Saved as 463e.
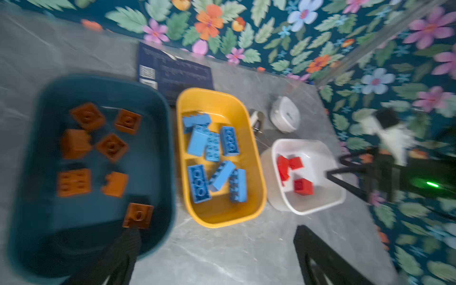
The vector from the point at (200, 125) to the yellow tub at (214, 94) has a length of seven centimetres.
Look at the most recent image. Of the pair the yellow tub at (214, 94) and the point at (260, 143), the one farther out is the point at (260, 143).
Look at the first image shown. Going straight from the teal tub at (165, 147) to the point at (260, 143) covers twenty-seven centimetres.
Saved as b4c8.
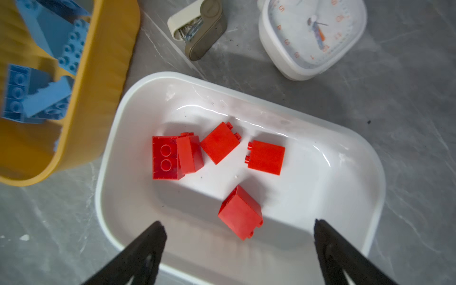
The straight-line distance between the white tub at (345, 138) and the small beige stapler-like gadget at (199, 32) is eighteen centimetres.
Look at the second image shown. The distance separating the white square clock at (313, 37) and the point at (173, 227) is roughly twenty-five centimetres.
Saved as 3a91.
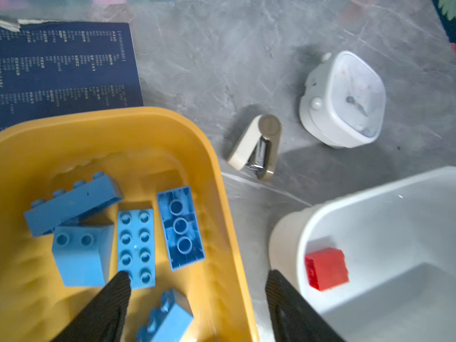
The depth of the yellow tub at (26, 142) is eleven centimetres.
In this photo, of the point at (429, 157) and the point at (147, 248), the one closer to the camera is the point at (147, 248).
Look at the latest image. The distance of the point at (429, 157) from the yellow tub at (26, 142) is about forty-eight centimetres.
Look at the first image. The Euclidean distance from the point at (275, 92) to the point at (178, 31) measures thirty-seven centimetres.
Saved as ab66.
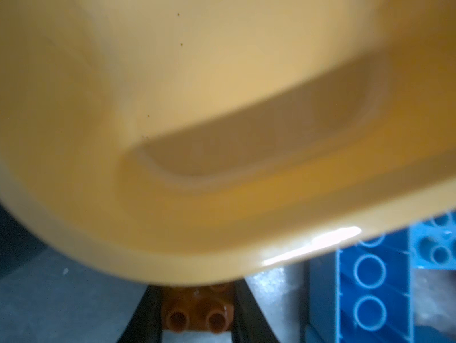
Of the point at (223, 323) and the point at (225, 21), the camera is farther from the point at (225, 21).
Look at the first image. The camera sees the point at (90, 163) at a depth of twenty-five centimetres.
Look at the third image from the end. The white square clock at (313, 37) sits sixteen centimetres from the camera.
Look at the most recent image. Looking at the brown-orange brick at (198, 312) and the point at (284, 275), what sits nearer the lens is the brown-orange brick at (198, 312).
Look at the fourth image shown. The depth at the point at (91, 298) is nine centimetres.
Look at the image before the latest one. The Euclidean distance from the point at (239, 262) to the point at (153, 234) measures eight centimetres.
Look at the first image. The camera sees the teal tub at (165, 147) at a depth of twenty-seven centimetres.
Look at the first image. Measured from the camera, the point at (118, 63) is thirty-three centimetres away.
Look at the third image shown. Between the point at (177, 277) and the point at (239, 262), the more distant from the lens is the point at (177, 277).
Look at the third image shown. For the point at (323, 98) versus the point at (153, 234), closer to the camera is the point at (153, 234).
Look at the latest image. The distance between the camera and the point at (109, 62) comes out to nine centimetres.
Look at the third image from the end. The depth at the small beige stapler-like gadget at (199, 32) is eighteen centimetres.
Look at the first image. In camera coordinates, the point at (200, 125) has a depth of thirty-four centimetres.
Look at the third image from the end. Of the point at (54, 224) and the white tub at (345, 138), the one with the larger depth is the point at (54, 224).
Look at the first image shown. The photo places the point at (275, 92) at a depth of fifty-eight centimetres.
